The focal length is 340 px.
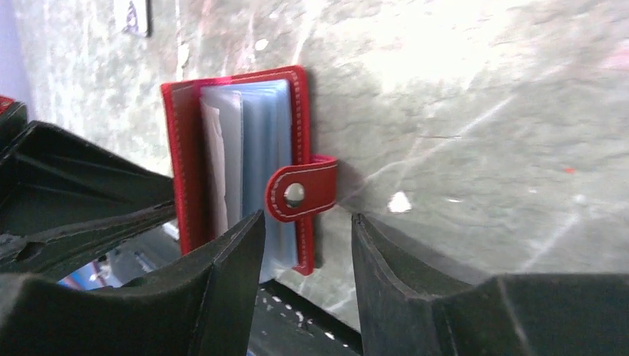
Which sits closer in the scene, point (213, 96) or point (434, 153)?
point (434, 153)

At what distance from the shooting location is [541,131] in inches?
3.92

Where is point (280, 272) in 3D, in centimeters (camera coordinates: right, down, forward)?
(-1.8, 4.8, 17.4)

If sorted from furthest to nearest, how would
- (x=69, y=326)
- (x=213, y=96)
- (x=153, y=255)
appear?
(x=153, y=255), (x=213, y=96), (x=69, y=326)

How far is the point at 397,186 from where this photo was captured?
0.14 metres

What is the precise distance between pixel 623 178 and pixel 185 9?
0.762 feet

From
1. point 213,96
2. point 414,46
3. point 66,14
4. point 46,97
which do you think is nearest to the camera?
point 414,46

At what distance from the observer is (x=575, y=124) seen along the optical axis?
3.70 inches

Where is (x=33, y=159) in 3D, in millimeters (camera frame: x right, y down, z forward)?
(-127, -9, 153)

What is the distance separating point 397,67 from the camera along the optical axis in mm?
126

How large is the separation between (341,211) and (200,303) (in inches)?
3.81

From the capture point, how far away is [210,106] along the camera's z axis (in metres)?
0.15

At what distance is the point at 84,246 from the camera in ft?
0.48

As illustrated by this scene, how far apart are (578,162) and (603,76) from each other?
24 mm

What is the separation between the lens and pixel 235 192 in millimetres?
150

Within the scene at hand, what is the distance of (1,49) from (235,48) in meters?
0.60

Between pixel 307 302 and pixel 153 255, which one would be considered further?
pixel 153 255

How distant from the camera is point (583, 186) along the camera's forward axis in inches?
3.76

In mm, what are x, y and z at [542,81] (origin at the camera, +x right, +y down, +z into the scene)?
(67, -28, 97)

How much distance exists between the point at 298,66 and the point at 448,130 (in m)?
0.07

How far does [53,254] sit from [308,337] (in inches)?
5.19

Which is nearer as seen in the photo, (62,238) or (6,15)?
(62,238)

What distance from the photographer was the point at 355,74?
0.457ft
